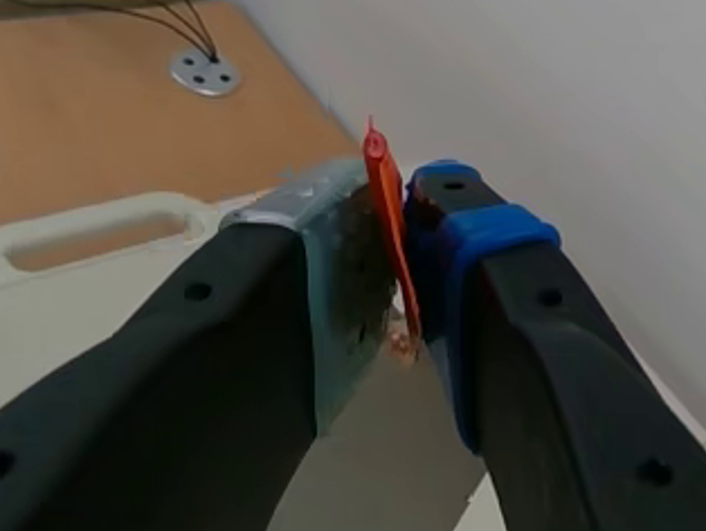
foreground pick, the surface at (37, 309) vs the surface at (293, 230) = the surface at (293, 230)
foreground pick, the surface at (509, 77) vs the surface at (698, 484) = the surface at (698, 484)
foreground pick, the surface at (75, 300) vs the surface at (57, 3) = the surface at (75, 300)
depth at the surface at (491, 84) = 78.0 cm
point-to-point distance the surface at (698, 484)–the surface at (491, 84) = 74.6 cm
